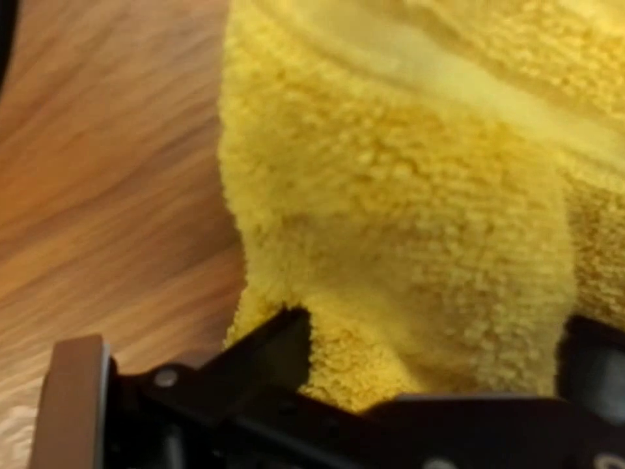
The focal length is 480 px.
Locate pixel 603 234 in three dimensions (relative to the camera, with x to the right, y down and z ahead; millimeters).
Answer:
(86, 0, 138)

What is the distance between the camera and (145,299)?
0.175 m

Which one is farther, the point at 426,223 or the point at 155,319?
the point at 155,319

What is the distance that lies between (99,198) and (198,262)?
0.039 m

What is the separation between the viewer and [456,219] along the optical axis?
134 millimetres

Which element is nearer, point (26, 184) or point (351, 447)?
point (351, 447)

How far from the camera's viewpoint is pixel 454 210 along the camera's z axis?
0.133 m

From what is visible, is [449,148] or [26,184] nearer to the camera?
[449,148]

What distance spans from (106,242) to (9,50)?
0.217 feet

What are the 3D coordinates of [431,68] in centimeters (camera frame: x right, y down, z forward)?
(3.3, -4.7, 13.3)

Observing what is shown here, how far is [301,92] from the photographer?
13.7cm

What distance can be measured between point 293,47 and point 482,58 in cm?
5.3

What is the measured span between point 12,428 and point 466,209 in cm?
19.6

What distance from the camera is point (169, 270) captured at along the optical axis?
171mm

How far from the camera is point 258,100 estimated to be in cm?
14.3

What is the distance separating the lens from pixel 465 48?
0.130 meters

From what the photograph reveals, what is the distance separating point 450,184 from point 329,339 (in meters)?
0.061

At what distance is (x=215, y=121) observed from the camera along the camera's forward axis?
153 millimetres

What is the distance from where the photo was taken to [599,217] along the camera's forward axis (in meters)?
0.137

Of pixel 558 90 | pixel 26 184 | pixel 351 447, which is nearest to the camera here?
pixel 351 447

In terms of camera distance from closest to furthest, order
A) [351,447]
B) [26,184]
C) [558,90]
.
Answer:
[351,447] < [558,90] < [26,184]

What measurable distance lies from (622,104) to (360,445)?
11.7 centimetres

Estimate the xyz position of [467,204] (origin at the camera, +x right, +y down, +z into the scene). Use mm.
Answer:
(44, -9, 133)
